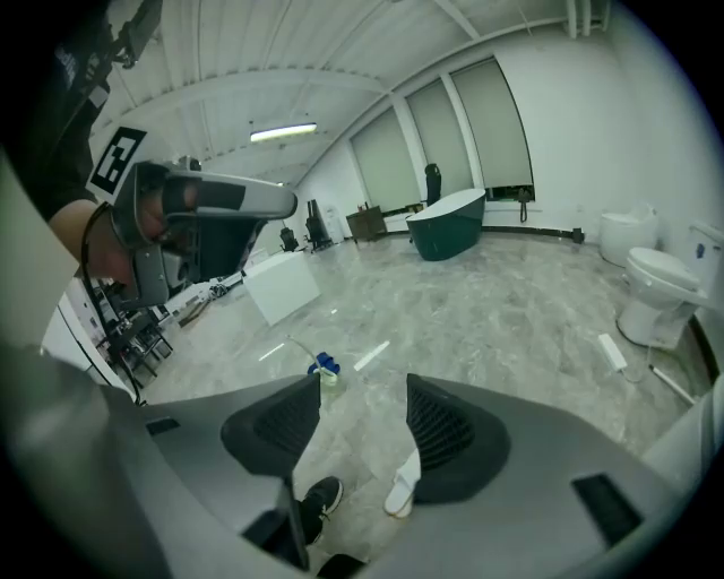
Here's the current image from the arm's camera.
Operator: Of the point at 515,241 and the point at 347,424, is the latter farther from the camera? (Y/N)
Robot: N.
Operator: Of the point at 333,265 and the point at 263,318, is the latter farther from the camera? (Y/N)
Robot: N.
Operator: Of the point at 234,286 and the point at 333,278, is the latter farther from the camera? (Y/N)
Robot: N.
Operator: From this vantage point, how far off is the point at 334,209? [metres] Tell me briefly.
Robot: The estimated depth of the point at 334,209 from the camera is 5.10 m.
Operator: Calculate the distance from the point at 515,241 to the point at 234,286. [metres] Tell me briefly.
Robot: The point at 515,241 and the point at 234,286 sit about 7.36 m from each other.
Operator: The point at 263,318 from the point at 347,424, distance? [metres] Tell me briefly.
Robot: The point at 263,318 and the point at 347,424 sit about 1.84 m from each other.
